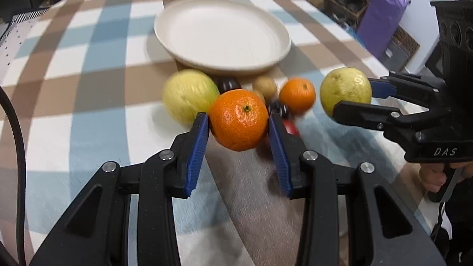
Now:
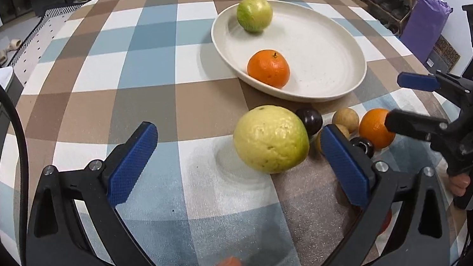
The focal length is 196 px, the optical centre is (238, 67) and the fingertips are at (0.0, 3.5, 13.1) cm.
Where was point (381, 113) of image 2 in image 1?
[300, 82]
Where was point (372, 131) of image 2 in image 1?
[290, 97]
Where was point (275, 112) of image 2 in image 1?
[191, 74]
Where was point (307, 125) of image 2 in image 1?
[224, 90]
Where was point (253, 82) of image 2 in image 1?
[185, 61]
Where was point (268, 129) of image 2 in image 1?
[183, 86]
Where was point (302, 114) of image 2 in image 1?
[221, 82]
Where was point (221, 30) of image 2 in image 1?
[163, 23]
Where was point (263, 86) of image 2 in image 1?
[193, 63]
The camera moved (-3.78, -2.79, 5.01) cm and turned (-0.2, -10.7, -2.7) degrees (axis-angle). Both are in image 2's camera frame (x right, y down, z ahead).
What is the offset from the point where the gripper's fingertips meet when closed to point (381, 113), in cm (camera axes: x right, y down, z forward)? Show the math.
Match in image 1: (300, 82)
Lens distortion: too large to triangulate
Depth by eye ≈ 14.3 cm
Right of the camera ≈ 13.4 cm
Down from the camera ≈ 4.3 cm
From the fingertips = (right, down, depth) - fingertips = (13.4, 4.3, 14.3) - (0.0, 3.5, 13.1) = (13.4, 0.8, 1.2) cm
Between the fingers? no
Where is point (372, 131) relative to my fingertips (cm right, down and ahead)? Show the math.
Match in image 1: (290, 97)
Lens distortion: too large to triangulate
Depth by eye ≈ 14.1 cm
Right of the camera ≈ 12.2 cm
Down from the camera ≈ 5.9 cm
From the fingertips = (right, down, depth) - fingertips = (12.2, 5.9, 14.1) - (0.0, 3.5, 13.1) = (12.2, 2.4, 1.0) cm
Between the fingers? no
